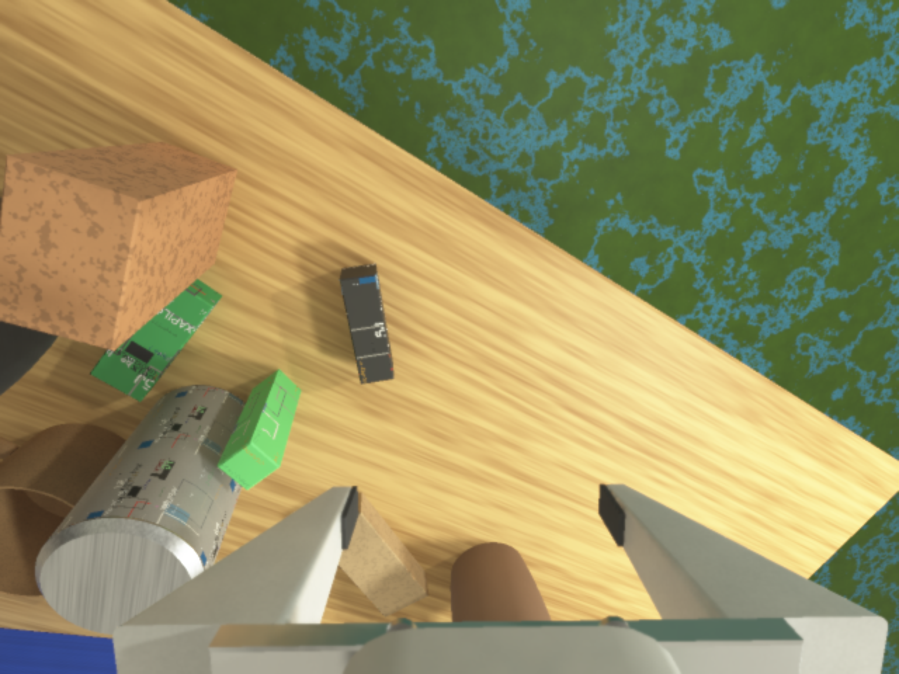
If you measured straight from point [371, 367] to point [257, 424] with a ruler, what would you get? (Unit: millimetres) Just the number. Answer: 70
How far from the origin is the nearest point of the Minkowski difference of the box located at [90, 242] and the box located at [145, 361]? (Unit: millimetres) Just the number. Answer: 7
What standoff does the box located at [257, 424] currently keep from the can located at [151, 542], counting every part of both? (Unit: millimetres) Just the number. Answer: 8
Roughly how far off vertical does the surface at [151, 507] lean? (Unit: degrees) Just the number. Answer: 0
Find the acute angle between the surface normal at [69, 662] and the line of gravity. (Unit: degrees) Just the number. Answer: 90
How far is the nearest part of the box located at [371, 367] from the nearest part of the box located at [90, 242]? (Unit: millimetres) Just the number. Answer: 67
